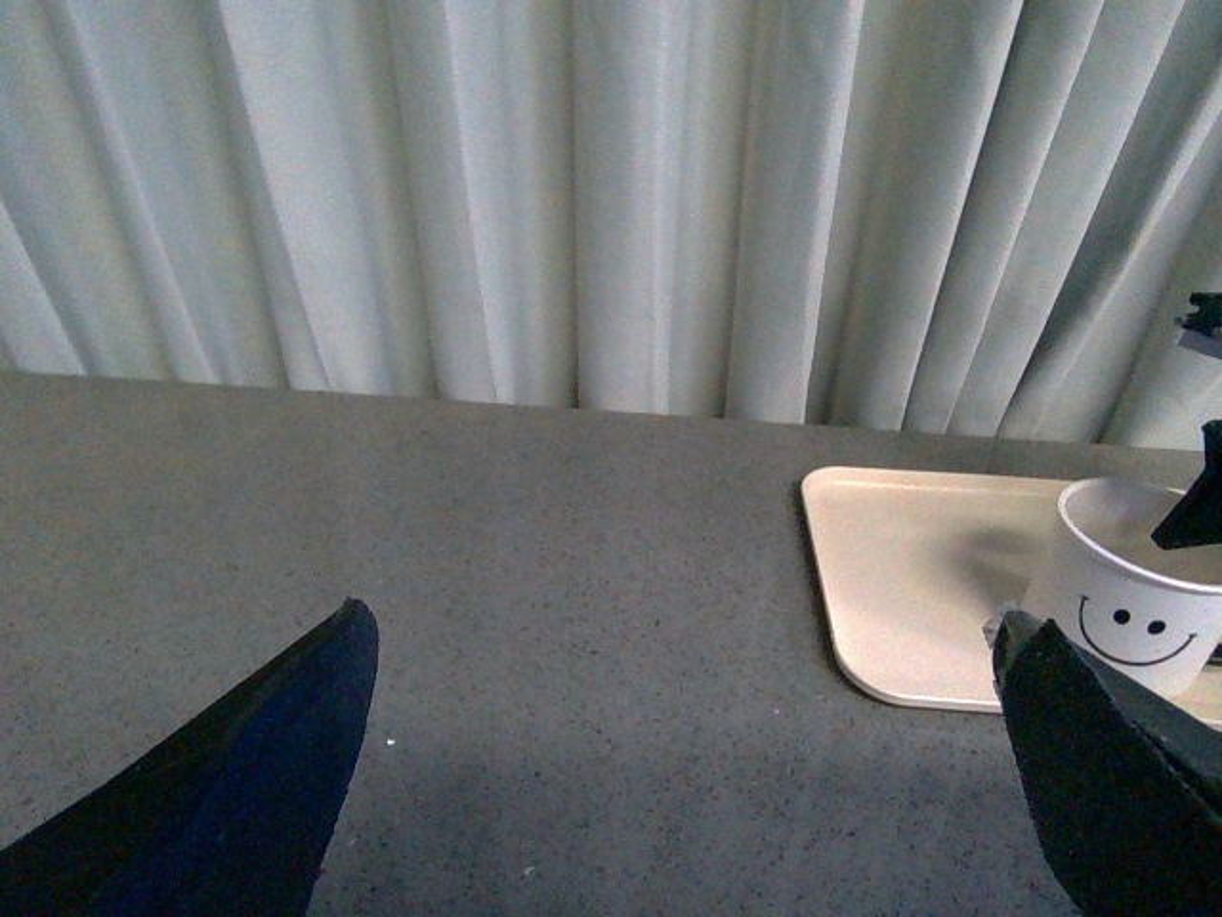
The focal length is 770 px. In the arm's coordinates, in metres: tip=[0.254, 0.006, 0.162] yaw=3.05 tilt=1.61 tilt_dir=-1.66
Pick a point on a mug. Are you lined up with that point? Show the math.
Mug: pixel (1138, 602)
Going straight down, the gripper lands: below the image
Error right in the image ≈ 0.243 m
Error up in the image ≈ 0.202 m
Image right, in the arm's axes = (cos(yaw), sin(yaw)) = (cos(3.05), sin(3.05)) = (-0.996, 0.091)
Image up, in the arm's axes = (-sin(yaw), cos(yaw)) = (-0.091, -0.996)
Move = error right · image right + error up · image up = 0.243 · (-0.996, 0.091) + 0.202 · (-0.091, -0.996) = (-0.260, -0.179) m
Goal = tip + move = (0.254, 0.006) + (-0.260, -0.179) = (-0.006, -0.173) m
Distance to move = √((-0.260)² + (-0.179)²) = 0.316 m
Lined up (within 0.02 m)? 0.316 ≥ 0.02, so no
